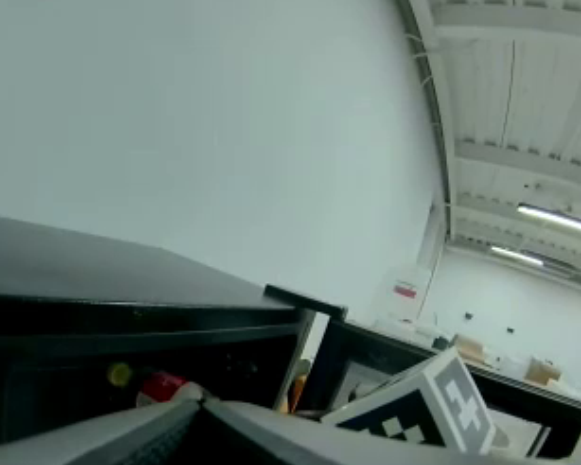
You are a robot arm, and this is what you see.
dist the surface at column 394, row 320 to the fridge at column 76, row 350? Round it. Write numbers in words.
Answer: two hundred sixty-five centimetres
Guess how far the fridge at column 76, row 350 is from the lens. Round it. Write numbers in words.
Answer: eleven centimetres
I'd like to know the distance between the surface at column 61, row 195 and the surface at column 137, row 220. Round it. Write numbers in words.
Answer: fifteen centimetres
